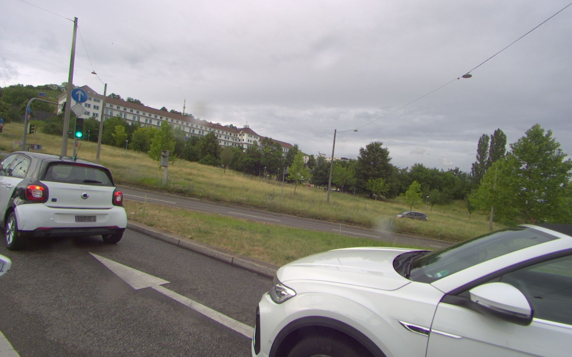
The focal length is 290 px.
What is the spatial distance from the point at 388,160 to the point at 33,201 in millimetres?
78458

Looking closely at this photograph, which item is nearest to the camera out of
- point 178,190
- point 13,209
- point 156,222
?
point 13,209

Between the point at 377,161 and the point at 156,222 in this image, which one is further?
the point at 377,161

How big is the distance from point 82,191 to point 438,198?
2986 inches

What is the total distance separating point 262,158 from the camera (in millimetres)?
79684

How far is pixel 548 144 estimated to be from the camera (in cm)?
2559

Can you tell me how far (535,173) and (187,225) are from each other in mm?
29967

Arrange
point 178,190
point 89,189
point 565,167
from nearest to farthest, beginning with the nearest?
point 89,189, point 178,190, point 565,167

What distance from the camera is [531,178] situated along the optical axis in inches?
1091

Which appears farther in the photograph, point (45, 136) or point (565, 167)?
point (45, 136)

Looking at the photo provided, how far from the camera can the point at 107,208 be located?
533 cm

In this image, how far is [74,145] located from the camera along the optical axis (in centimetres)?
6096

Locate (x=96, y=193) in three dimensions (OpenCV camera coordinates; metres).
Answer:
(-3.34, 0.13, 5.16)

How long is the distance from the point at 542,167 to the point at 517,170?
1729 millimetres

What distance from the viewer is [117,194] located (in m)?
5.56

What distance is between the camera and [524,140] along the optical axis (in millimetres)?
26358

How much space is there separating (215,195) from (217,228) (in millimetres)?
12795

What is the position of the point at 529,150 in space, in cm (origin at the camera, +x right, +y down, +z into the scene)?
(2129, -302, 2588)

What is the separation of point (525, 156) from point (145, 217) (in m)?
31.3

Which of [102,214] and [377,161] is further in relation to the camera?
[377,161]

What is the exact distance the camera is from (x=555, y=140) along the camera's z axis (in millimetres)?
25403

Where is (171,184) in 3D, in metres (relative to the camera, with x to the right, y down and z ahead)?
(-8.36, -0.18, 21.20)

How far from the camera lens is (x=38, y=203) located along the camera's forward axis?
4518 millimetres
